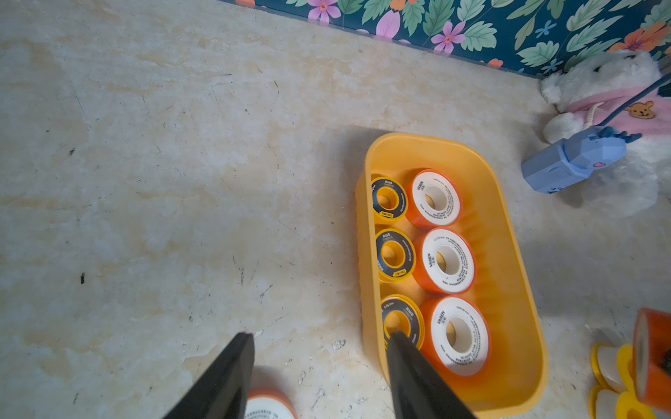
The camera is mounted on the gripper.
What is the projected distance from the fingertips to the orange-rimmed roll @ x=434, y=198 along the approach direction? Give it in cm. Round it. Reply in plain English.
20 cm from the fingertips.

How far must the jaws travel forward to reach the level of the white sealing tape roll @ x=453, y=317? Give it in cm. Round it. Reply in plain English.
Estimated 11 cm.

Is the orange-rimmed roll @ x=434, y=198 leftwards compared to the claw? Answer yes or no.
No.

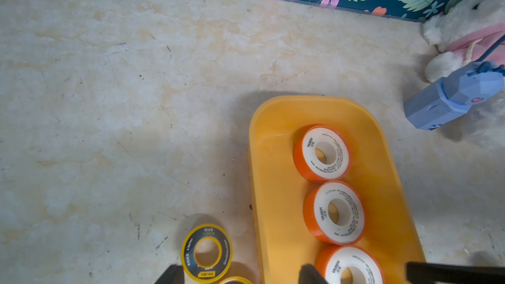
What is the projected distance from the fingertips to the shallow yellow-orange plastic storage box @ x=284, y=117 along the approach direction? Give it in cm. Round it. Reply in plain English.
18 cm from the fingertips.

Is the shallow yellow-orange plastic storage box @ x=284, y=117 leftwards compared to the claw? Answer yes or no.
No.

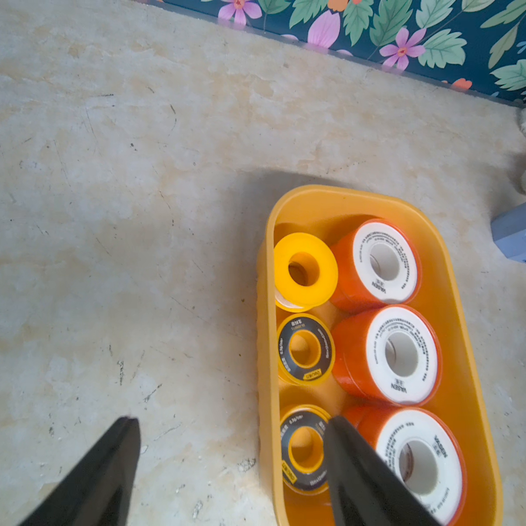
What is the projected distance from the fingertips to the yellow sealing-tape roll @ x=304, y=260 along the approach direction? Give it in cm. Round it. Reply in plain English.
16 cm from the fingertips.

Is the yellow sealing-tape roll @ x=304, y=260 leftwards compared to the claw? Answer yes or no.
No.

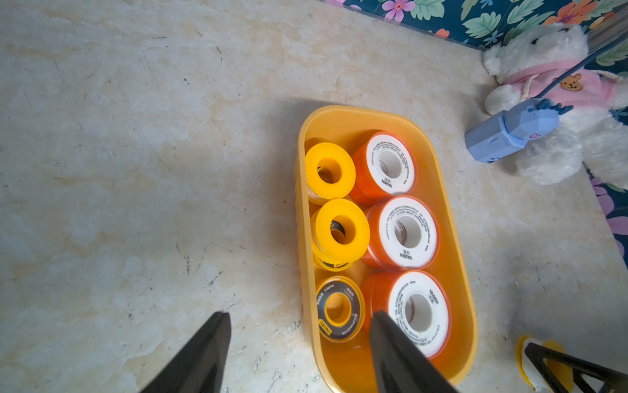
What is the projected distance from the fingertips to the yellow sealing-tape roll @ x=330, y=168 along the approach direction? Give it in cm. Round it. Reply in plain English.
16 cm from the fingertips.

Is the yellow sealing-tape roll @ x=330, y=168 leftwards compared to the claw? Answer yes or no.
No.

